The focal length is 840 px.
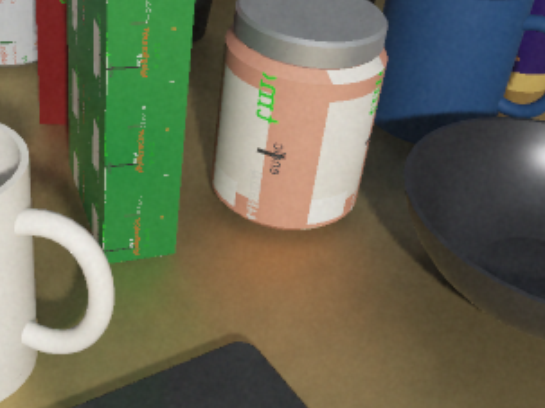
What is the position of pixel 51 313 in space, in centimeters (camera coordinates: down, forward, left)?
(5.1, 38.8, 10.2)

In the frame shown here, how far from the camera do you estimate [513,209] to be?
488mm

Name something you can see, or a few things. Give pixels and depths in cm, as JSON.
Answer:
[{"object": "box", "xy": [128, 33], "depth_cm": 34.9}, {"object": "jar", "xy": [297, 103], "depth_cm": 40.8}, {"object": "mug", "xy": [459, 40], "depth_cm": 50.8}]

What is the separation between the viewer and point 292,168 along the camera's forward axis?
0.430 meters

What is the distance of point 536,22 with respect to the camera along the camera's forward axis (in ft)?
1.699

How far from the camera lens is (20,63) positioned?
22.27 inches

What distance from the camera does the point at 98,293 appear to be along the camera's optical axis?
31.5 centimetres

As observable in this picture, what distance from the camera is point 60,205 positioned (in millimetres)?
454

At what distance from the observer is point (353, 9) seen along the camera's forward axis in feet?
1.413

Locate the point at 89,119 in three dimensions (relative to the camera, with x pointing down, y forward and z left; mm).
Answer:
(-41, 407, 90)

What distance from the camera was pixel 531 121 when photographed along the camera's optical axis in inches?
19.19
